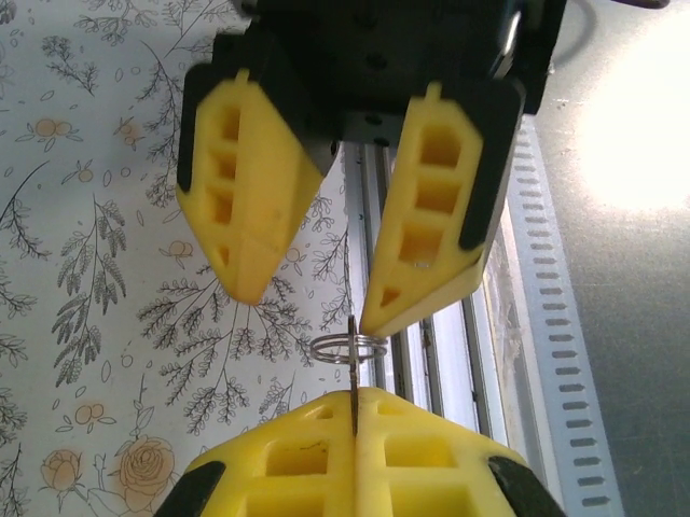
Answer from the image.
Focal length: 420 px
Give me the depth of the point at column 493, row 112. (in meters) 0.096
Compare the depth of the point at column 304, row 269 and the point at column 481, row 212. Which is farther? point at column 304, row 269
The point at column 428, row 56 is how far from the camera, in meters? 0.102
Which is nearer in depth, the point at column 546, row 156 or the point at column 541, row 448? point at column 541, row 448
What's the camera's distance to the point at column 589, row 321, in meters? 0.293
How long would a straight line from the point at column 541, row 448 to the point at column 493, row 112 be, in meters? 0.237
